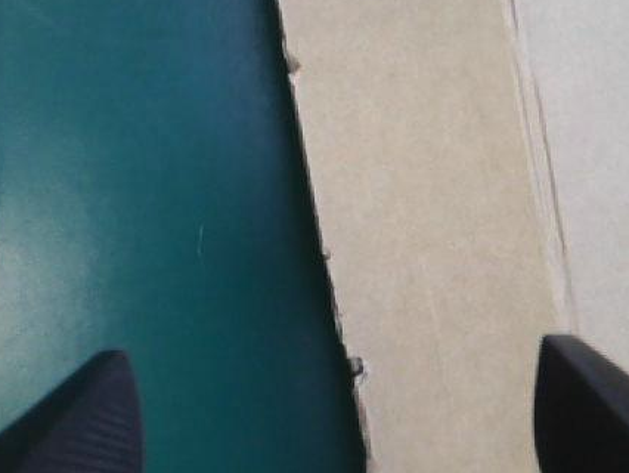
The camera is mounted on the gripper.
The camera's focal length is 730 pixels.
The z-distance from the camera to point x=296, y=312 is twenty-seven centimetres.
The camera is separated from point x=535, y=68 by twenty-six centimetres.
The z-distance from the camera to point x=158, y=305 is twenty-six centimetres.
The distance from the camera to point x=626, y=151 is twenty-seven centimetres.
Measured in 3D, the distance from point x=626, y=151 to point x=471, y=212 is seven centimetres.
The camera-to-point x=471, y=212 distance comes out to twenty-five centimetres.
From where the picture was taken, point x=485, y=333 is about twenty-four centimetres away.
